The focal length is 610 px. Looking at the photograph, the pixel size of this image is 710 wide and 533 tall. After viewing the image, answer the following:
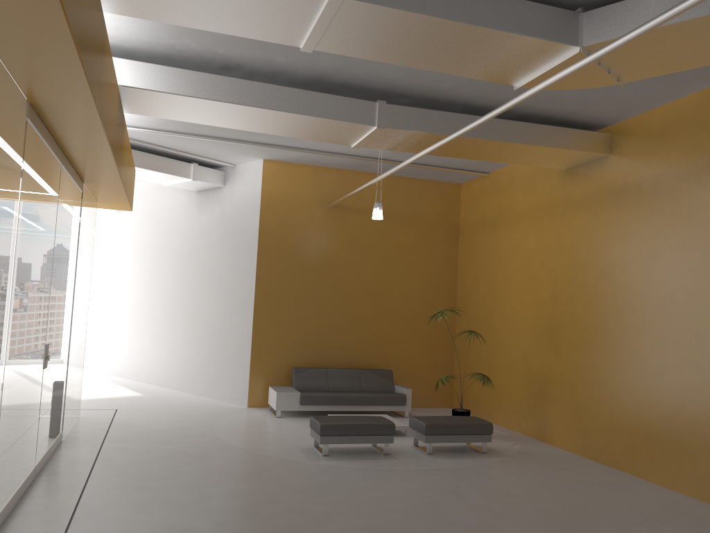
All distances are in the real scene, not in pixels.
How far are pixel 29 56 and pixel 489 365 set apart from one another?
8.92 meters

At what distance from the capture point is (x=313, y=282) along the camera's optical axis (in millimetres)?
11463

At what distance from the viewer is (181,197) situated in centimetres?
1310

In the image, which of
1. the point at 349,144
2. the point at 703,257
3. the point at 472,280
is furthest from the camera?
the point at 472,280

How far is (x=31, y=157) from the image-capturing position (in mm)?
4970

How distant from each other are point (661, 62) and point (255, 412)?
26.2 feet

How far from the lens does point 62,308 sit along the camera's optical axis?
23.3 feet

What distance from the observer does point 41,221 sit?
554 cm

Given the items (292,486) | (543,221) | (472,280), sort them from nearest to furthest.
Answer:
(292,486)
(543,221)
(472,280)

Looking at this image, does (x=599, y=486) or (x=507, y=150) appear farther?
(x=507, y=150)

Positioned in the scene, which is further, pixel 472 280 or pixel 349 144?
pixel 472 280

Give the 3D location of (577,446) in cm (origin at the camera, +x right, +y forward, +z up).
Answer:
(308, 851, -249)

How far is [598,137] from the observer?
8235 millimetres

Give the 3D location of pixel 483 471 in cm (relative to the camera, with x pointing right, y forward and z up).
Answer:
(153, 731, -244)

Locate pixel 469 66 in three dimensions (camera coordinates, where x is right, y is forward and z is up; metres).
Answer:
(1.05, 5.63, 1.83)

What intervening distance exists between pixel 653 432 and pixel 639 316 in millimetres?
1370

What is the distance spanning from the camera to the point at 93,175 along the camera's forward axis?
24.3ft

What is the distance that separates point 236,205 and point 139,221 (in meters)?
3.68

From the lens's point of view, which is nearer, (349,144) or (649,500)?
(649,500)

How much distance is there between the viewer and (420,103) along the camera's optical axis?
7.83m

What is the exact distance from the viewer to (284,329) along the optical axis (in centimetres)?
1125

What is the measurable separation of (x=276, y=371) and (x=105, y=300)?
20.3 feet

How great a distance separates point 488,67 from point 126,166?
504cm
